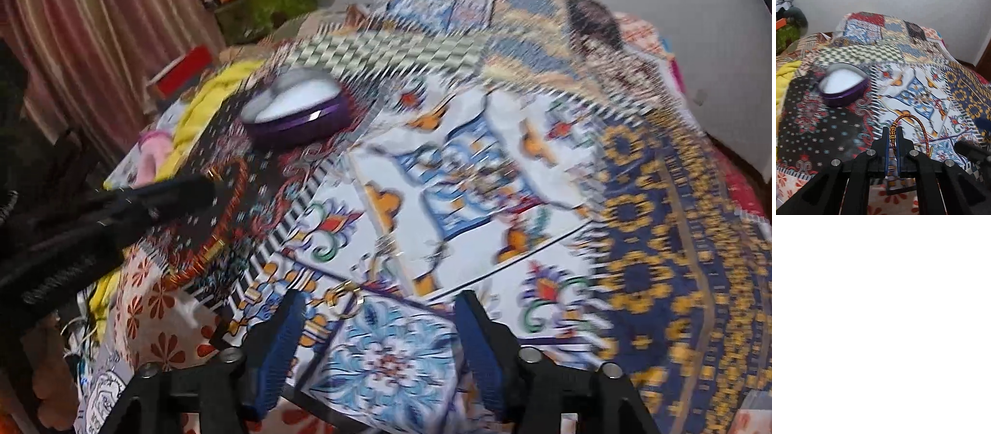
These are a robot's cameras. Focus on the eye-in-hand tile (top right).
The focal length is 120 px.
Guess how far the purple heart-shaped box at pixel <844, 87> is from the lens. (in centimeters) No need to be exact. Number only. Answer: 20
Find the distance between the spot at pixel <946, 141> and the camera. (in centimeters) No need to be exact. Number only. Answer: 18
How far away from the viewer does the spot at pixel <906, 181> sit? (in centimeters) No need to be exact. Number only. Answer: 13
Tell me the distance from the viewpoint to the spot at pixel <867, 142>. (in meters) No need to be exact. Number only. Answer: 0.16
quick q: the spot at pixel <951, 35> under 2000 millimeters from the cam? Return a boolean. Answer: True
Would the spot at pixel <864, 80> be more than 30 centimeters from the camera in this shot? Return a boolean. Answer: False
